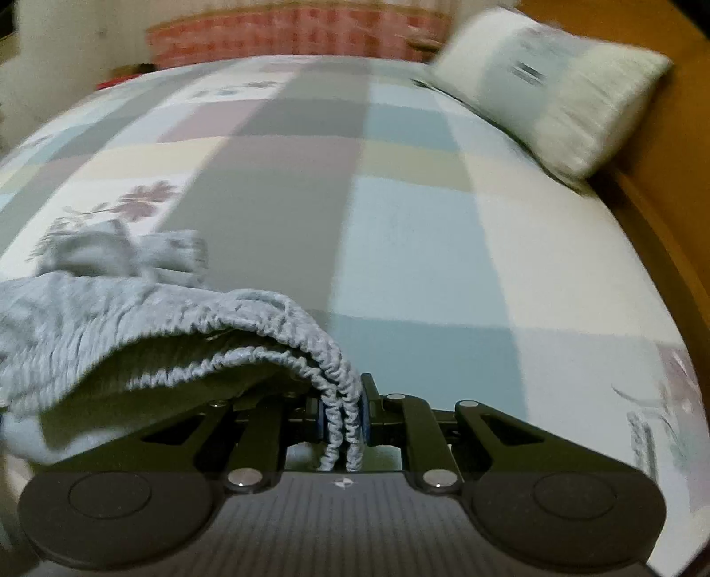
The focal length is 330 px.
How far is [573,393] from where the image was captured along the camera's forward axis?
245 millimetres

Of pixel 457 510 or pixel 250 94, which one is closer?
pixel 457 510

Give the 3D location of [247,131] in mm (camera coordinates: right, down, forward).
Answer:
(-180, -314, 526)

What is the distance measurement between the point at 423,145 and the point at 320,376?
51.9 cm

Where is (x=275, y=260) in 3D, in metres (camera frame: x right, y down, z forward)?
(-0.072, -0.044, 0.326)

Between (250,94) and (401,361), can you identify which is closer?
(401,361)

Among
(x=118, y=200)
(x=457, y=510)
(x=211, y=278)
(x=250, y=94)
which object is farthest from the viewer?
(x=250, y=94)

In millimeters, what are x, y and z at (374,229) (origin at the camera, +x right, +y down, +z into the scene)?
(31, -84, 364)

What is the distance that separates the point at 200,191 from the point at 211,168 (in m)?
0.062

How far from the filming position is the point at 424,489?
0.054 m

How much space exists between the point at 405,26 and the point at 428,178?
2.096 metres

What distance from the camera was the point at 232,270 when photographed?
31.6cm

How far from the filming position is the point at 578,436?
219 millimetres

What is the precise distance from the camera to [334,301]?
11.75 inches

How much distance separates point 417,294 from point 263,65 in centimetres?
115.6

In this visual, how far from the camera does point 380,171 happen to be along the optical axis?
444 mm

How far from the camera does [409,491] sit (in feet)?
0.173

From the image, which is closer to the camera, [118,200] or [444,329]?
[444,329]

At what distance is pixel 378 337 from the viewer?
277 millimetres

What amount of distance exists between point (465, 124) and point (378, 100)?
0.208 meters

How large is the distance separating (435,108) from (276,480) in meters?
0.810

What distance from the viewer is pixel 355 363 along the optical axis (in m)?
0.261

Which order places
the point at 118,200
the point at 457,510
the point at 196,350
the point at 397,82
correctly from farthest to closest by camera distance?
the point at 397,82 > the point at 118,200 > the point at 196,350 > the point at 457,510
